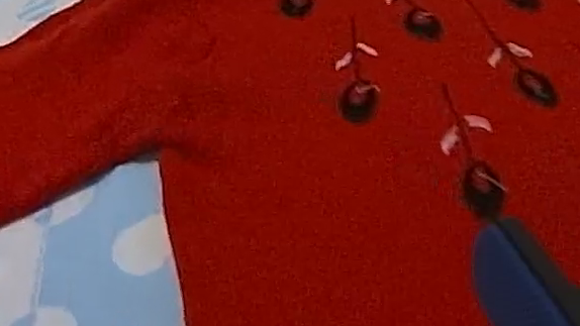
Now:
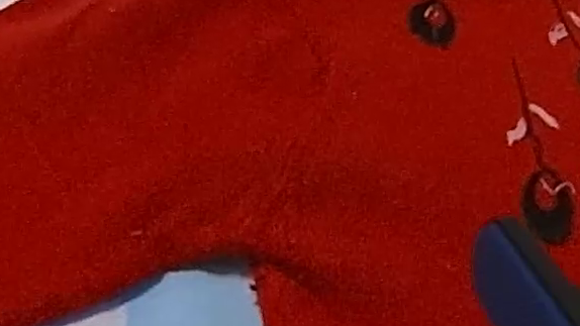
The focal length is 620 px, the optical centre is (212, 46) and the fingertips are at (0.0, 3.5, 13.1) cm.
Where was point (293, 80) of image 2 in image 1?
[194, 50]
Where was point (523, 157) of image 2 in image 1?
[345, 76]
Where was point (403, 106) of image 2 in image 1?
[265, 55]
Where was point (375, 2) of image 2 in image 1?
out of view
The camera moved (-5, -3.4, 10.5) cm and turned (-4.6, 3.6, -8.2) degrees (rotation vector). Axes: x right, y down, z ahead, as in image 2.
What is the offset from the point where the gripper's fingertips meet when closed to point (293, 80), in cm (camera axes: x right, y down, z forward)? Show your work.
In image 1: (194, 50)
Lens distortion: small
Without the rotation = (194, 50) rotated by (4.6, -3.6, 8.2) degrees = (158, -5)
Parallax in x = 158 - 293 = -135 px
Pixels from centre = 158 - 212 = -54 px
Depth = (focal length · move right - pixels from centre · move ahead) / parallax = (620 · (-5) - (-54) · 10.5) / (-135) = (-3100 - (-567)) / (-135) = -2533 / (-135) = 18.8 cm
Right of the camera = (x - centre x) · depth / focal length = (293 - 212) · 18.8 / 620 = 2.5 cm
Down from the camera = (y - centre y) · depth / focal length = (80 - 46) · 18.8 / 620 = 1.0 cm
From the fingertips = (right, down, depth) - fingertips = (2.5, 1.0, 18.8) - (0.0, 3.5, 13.1) = (2.5, -2.5, 5.7) cm
If I closed now, would that point be between the fingertips? no
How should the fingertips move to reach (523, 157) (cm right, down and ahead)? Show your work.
In image 1: (345, 76)
Lens distortion: too large to triangulate
Depth by eye ≈ 15.9 cm
Right of the camera ≈ 8.9 cm
Down from the camera ≈ 3.2 cm
From the fingertips = (right, down, depth) - fingertips = (8.9, 3.2, 15.9) - (0.0, 3.5, 13.1) = (8.9, -0.3, 2.8) cm
If I closed now, would that point be between the fingertips? no
